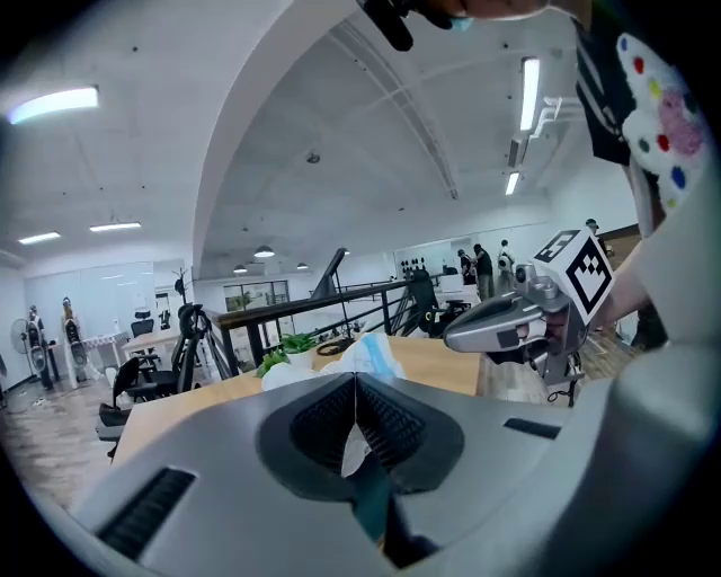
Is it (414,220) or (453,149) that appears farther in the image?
(414,220)

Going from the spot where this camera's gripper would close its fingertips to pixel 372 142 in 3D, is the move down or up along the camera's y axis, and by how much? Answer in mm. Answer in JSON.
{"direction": "up", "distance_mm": 2761}

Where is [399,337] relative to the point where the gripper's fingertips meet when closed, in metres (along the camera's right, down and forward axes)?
(0.219, 0.232, 0.818)

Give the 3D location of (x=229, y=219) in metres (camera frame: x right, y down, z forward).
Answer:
(-3.611, -1.901, 3.855)

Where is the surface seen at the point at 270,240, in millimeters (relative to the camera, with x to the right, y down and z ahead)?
(-3108, -1652, 5473)

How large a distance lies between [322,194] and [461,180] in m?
3.96

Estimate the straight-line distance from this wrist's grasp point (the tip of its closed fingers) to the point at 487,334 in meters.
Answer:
0.12

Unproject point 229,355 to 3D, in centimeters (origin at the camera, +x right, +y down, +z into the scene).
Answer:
(-66.6, 35.0, 71.1)

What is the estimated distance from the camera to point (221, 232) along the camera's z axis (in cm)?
423.9

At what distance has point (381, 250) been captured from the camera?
19.246 ft

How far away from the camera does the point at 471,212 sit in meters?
4.78

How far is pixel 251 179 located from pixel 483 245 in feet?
22.20

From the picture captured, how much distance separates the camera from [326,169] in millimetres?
3178

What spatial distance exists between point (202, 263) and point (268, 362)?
6.43 meters

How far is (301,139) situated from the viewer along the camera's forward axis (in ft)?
7.36

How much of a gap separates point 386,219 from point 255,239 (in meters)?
4.69

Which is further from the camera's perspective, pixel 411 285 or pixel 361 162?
pixel 361 162

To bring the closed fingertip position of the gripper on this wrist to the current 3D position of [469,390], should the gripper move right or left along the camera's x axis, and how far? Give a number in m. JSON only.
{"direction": "right", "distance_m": 0.299}

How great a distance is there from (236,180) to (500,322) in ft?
14.27

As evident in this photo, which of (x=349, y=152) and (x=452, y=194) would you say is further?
(x=452, y=194)

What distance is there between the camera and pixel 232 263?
17.377ft

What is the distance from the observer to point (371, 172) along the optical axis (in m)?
3.55

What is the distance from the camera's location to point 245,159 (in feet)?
7.47

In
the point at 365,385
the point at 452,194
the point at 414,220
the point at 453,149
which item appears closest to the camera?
the point at 365,385

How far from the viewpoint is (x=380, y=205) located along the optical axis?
17.272 ft

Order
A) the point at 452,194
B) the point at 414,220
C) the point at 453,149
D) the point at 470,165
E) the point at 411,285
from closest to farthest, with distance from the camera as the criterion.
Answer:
the point at 411,285 → the point at 453,149 → the point at 470,165 → the point at 452,194 → the point at 414,220

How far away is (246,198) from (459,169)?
5.36 meters
